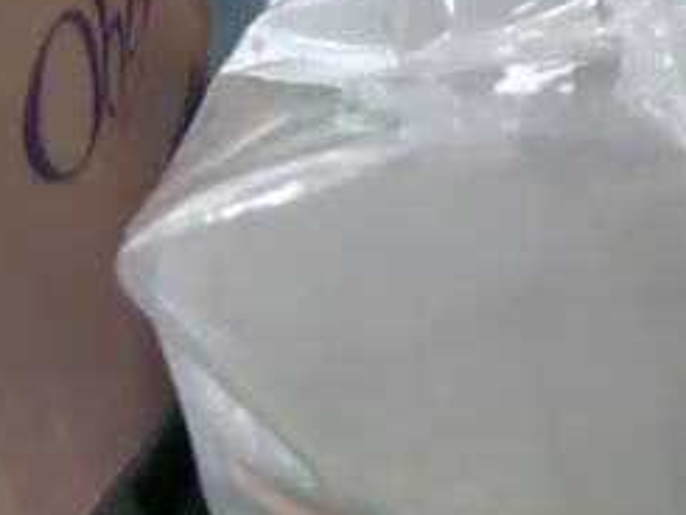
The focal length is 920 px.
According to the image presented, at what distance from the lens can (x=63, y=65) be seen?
0.119m

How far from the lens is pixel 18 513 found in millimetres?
144

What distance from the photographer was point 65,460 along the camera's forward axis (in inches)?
5.72

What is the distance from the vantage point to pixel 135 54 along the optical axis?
0.456ft

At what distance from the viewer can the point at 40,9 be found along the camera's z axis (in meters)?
0.113
